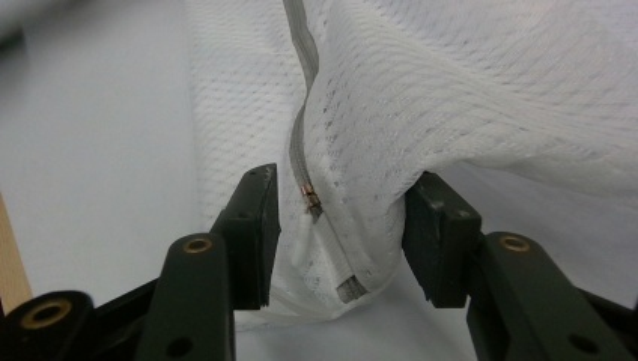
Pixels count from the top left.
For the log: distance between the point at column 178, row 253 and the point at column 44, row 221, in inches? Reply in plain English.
In the real scene, the point at column 178, row 253 and the point at column 44, row 221 are separated by 6.9in, point to point.
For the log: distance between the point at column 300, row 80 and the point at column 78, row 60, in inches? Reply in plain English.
In the real scene, the point at column 300, row 80 and the point at column 78, row 60 are separated by 7.9in, point to point.
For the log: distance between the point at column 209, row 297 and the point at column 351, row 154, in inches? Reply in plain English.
In the real scene, the point at column 209, row 297 and the point at column 351, row 154 are separated by 2.6in, point to point.
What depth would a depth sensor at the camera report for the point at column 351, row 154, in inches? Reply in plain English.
The camera is separated from the point at column 351, row 154 by 4.3in.
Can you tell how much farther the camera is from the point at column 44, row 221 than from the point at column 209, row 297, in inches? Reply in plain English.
Along the depth axis, the point at column 44, row 221 lies beyond the point at column 209, row 297 by 5.1in.
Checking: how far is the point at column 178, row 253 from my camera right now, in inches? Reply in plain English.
Judging by eye, the point at column 178, row 253 is 2.7in from the camera.
